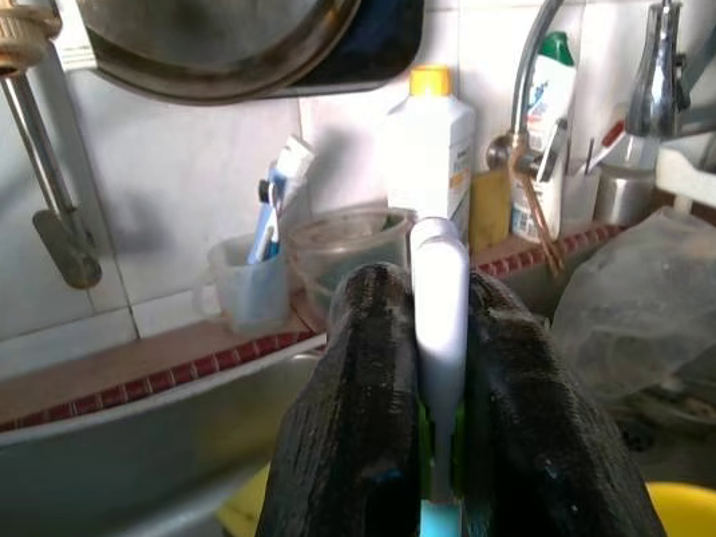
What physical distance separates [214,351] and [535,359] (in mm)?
471

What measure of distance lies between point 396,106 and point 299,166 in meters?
0.138

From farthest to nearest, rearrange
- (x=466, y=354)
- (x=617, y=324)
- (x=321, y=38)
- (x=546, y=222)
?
1. (x=546, y=222)
2. (x=617, y=324)
3. (x=321, y=38)
4. (x=466, y=354)

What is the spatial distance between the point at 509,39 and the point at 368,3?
0.220 meters

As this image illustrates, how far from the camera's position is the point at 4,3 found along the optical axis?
0.729 feet

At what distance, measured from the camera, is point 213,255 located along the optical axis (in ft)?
1.673

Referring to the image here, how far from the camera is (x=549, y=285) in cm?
66.9

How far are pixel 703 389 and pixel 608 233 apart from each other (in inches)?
8.60

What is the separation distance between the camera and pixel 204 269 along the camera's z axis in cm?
53.7

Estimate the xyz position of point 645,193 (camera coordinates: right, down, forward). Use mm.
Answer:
(388, -101, 698)

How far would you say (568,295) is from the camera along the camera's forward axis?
623mm

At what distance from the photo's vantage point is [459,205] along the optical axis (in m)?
0.541

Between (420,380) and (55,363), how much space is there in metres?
0.514

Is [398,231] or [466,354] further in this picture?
[398,231]

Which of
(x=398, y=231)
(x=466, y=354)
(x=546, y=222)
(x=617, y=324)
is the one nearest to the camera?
(x=466, y=354)

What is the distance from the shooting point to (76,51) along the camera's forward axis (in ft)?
0.805

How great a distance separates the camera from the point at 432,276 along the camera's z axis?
72 mm

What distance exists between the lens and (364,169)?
1.892 ft

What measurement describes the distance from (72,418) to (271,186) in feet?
0.800

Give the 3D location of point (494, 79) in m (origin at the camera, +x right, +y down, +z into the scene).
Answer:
(0.159, -0.220, 0.609)

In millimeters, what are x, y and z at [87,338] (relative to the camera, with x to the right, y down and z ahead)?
(-249, 64, 509)

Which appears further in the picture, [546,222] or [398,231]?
[546,222]
